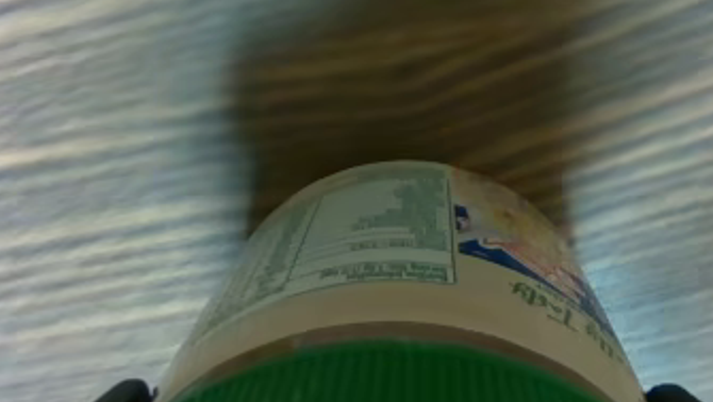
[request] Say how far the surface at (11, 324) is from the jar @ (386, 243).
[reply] 9.7 centimeters
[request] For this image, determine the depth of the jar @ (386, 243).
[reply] 9.0 centimeters
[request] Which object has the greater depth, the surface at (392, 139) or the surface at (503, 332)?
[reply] the surface at (392, 139)
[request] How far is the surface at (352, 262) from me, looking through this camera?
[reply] 8.5 centimeters
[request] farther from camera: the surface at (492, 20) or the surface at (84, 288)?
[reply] the surface at (84, 288)
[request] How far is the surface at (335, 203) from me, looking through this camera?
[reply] 10.9 centimeters
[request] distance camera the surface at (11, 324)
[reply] 14.9 centimeters
